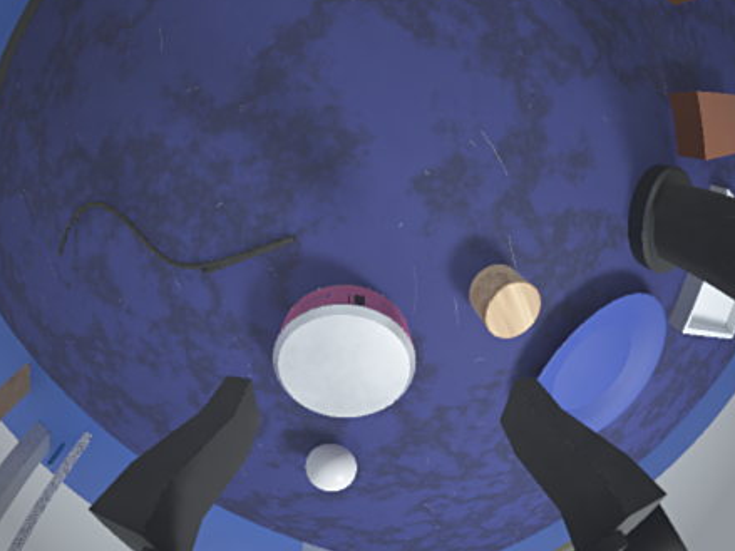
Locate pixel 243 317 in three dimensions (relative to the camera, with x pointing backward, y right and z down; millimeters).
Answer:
(-199, -84, 29)

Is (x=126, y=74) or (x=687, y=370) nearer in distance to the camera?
(x=126, y=74)

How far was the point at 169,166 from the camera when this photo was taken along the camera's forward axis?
0.160 meters

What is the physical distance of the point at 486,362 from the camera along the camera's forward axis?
22.0 cm

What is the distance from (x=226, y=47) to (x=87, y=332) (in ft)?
0.871

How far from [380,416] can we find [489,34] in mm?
282

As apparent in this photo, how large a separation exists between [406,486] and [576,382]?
0.202 m

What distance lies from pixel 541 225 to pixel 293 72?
17.9 centimetres

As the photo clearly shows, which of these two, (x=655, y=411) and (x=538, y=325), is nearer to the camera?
(x=538, y=325)

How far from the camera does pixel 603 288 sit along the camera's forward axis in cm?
20.2

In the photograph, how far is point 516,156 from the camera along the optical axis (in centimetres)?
16.6

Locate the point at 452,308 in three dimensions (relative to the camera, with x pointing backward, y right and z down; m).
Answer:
(-0.202, 0.057, 0.022)

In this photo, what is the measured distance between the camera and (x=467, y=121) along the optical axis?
159mm

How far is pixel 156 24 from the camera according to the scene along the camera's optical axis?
123mm

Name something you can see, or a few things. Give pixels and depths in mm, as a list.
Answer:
- cylinder (504,300): 166 mm
- can (344,352): 170 mm
- ball (330,466): 213 mm
- plate (608,360): 226 mm

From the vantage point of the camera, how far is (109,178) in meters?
0.159

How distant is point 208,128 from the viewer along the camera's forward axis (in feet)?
0.505

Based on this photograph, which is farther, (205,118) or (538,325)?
(538,325)
